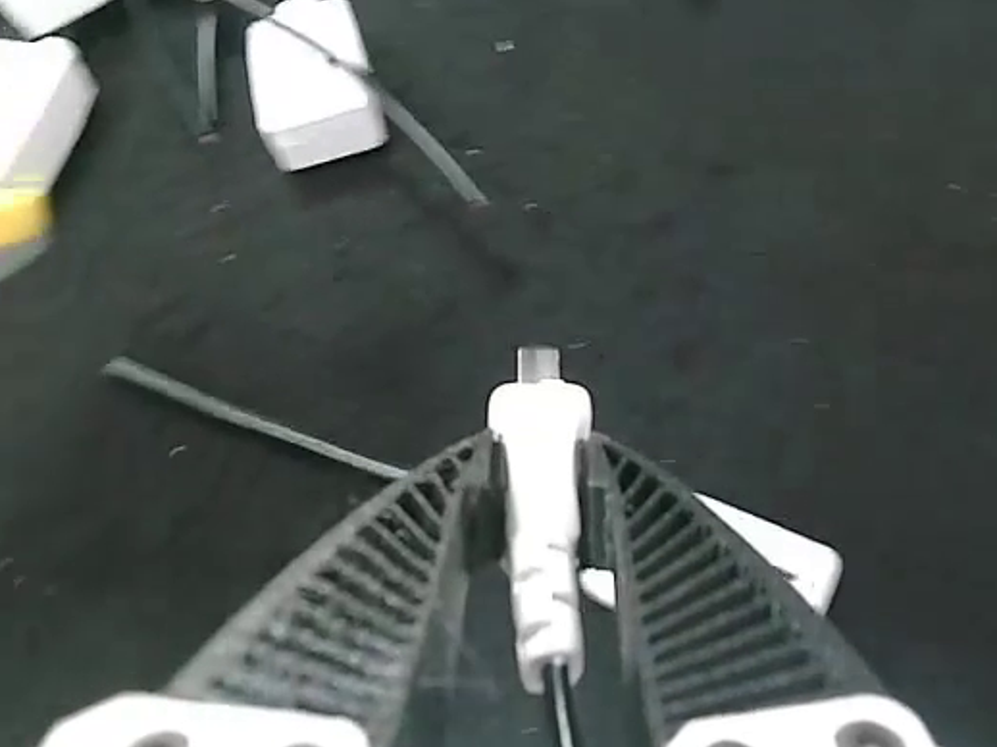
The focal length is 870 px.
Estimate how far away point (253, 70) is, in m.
0.240
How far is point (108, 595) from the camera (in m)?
0.203
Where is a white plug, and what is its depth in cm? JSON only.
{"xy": [541, 416], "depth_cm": 12.6}
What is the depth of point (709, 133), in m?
0.249
